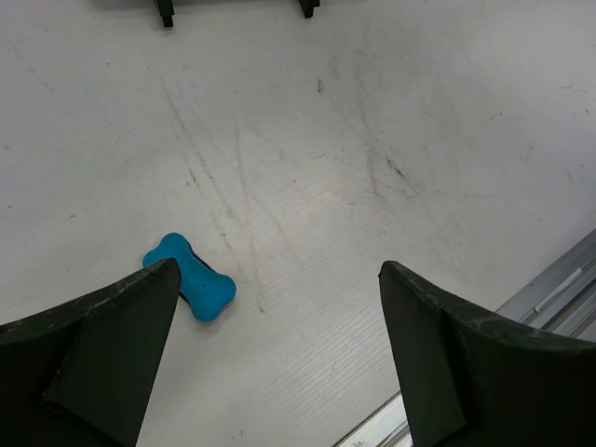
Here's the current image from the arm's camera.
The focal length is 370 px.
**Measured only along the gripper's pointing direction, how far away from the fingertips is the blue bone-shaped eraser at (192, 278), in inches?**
Around 2.5 in.

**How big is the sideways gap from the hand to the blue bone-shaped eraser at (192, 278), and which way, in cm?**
Left: 7.1 cm.

